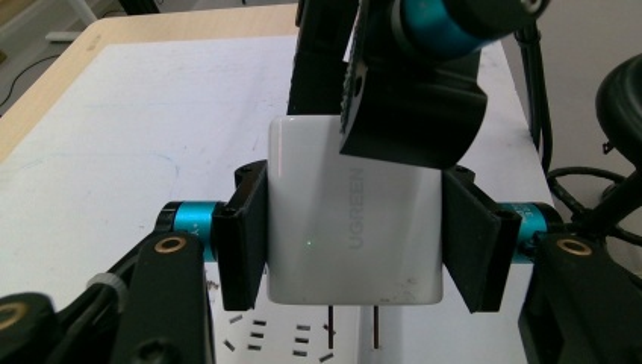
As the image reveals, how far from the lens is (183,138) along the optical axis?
0.318 meters

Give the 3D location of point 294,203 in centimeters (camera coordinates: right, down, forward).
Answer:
(-0.6, 0.5, 7.8)

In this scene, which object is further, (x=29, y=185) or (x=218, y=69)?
(x=218, y=69)

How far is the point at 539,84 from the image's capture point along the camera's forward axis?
0.252 meters

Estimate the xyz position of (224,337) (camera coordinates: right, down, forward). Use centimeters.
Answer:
(-5.4, 8.6, 18.2)

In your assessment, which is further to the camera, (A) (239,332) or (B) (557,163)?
(B) (557,163)

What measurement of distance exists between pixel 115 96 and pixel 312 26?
34.1 centimetres

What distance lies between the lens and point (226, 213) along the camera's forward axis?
0.068m

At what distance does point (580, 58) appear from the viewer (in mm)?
1175

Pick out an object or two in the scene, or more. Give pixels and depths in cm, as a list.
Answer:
- charger (355, 228): 7.6 cm

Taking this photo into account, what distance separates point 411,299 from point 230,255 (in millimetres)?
42

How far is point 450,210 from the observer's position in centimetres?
7.9

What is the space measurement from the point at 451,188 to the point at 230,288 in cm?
5.6

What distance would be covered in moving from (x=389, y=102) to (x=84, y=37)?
0.573 m

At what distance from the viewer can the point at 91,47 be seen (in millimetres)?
450

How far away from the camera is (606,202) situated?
0.676 m

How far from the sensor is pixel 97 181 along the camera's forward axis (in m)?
0.300

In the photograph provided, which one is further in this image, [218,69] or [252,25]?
[252,25]
